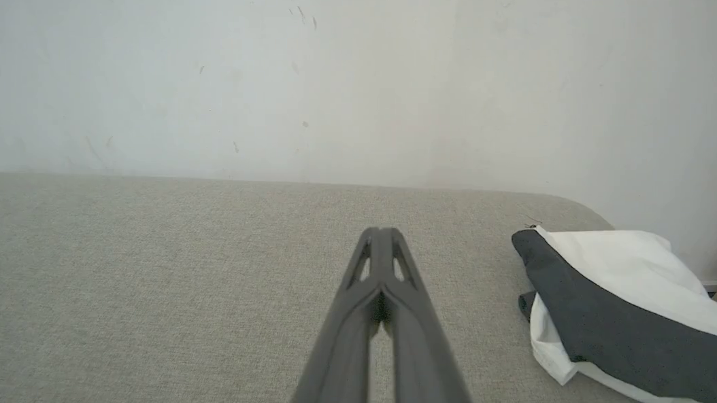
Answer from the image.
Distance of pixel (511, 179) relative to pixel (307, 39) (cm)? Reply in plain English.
The distance from pixel (307, 39) to pixel (511, 179) is 41.8 cm.

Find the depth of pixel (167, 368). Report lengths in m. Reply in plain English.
Pixel (167, 368) lies at roughly 0.236 m from the camera.

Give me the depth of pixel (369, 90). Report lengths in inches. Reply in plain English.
From where the picture was taken, pixel (369, 90) is about 20.8 in away.

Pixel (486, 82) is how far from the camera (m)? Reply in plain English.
Pixel (486, 82) has a depth from the camera of 0.510 m.

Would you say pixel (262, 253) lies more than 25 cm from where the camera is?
Yes

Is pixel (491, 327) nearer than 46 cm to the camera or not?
Yes

